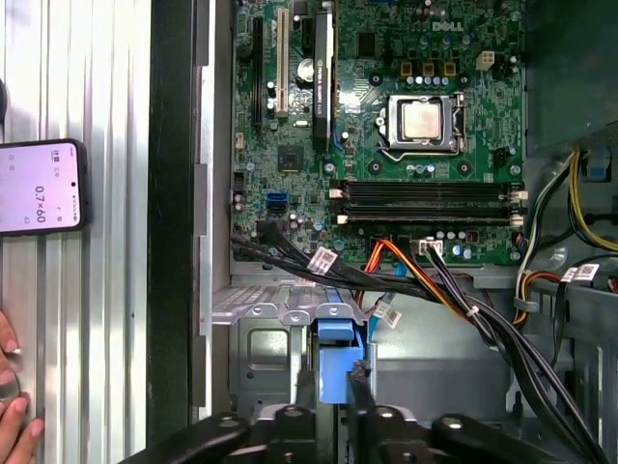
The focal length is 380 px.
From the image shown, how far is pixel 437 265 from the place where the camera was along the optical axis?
278mm

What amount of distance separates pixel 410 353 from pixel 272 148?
21.4 centimetres

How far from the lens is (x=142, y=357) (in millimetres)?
336

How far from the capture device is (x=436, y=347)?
0.337 metres

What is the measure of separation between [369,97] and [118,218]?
0.798 feet

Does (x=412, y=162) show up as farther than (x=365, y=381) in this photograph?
Yes

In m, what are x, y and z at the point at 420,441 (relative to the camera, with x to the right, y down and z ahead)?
(0.029, 0.053, 0.099)

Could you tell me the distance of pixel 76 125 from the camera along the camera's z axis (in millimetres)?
339

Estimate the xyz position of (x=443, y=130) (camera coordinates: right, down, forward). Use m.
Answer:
(0.113, -0.088, 0.316)

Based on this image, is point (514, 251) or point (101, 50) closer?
point (514, 251)

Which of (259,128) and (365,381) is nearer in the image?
(365,381)

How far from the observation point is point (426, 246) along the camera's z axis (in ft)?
0.973

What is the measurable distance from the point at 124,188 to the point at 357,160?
20.7 centimetres

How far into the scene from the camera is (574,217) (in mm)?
297

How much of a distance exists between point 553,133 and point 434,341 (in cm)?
19.5

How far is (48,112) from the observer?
33.9 cm

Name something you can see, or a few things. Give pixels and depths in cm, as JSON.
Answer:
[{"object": "disk", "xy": [339, 343], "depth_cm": 18.3}, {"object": "phone", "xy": [39, 187], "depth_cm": 32.6}, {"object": "drive cage", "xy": [262, 352], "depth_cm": 33.4}]

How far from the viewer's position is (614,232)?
32.8 cm
